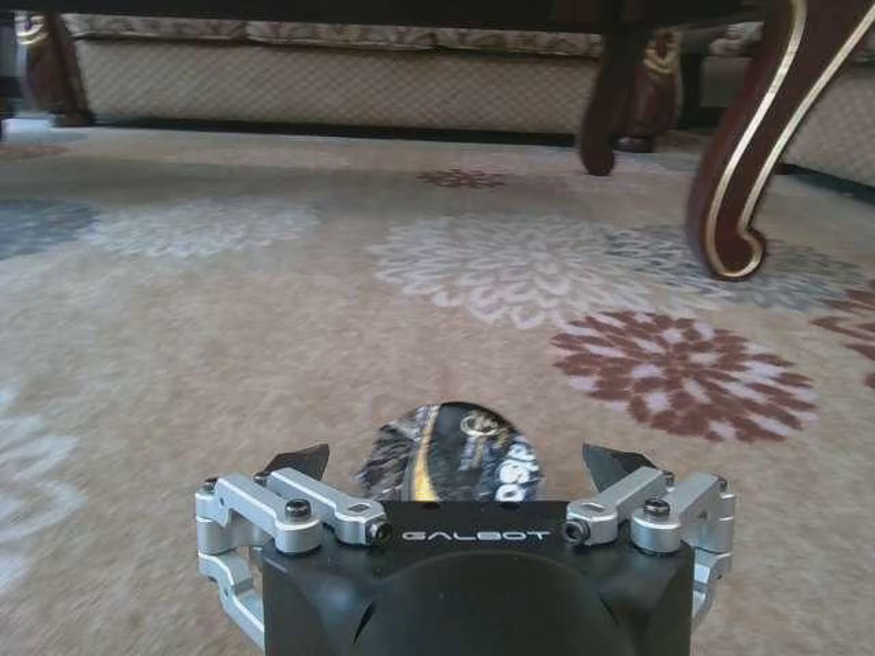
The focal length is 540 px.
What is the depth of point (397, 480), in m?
0.268
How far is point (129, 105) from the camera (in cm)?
169.2
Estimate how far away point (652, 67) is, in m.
1.567
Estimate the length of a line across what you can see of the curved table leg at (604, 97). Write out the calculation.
Real size ≈ 8.4 cm
Endpoints: (592, 94), (626, 104)
Size in the image = √((626 - 592)² + (104 - 94)²) = 35 px
